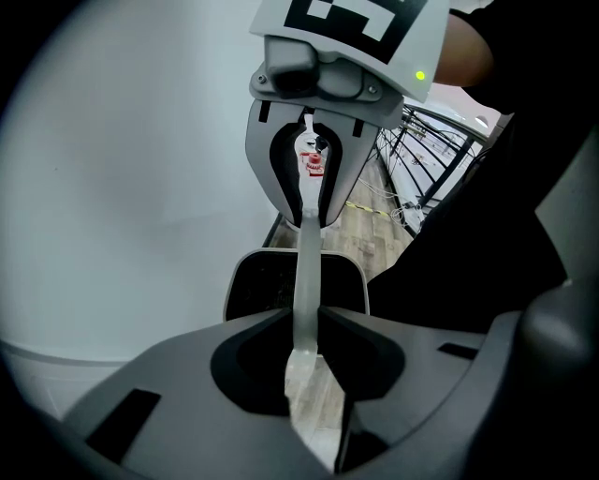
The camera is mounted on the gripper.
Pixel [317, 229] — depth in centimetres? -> 12.9
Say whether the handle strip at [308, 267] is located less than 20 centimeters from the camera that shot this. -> yes
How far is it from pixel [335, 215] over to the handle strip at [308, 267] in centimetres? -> 5.4
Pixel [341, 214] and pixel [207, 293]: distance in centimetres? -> 105.7
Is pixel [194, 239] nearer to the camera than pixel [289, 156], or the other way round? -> pixel [289, 156]
